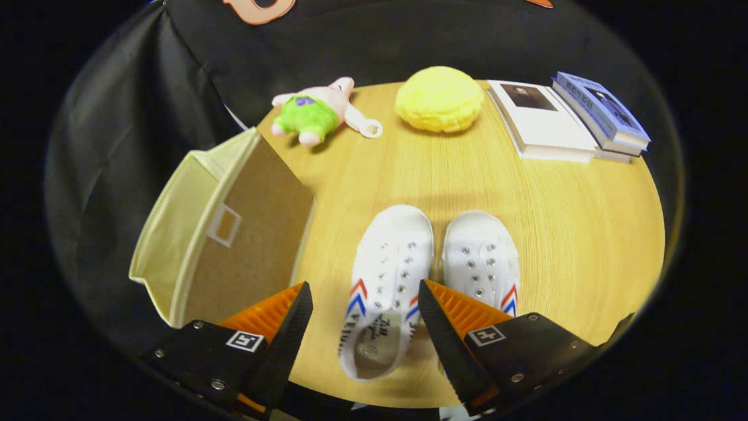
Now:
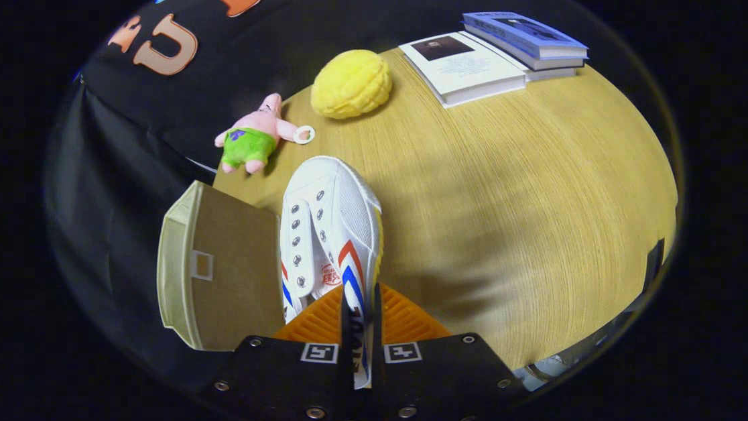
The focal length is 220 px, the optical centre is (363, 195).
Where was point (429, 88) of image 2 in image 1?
[509, 132]
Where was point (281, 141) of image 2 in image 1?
[343, 126]
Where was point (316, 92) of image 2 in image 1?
[407, 93]
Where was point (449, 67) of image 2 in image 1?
[533, 119]
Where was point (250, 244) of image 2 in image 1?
[280, 221]
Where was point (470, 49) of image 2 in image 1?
[554, 108]
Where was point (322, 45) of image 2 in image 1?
[414, 50]
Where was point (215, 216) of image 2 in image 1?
[260, 175]
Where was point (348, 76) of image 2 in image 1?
[448, 92]
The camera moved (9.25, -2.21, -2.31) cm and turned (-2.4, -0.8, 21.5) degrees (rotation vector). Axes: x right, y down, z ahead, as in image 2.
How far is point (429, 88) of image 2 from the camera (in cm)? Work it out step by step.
In image 1: (509, 132)
Lens distortion: too large to triangulate
Estimated depth ≈ 35.5 cm
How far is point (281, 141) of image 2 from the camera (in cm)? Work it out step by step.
In image 1: (343, 126)
Lens distortion: too large to triangulate
Estimated depth ≈ 51.0 cm
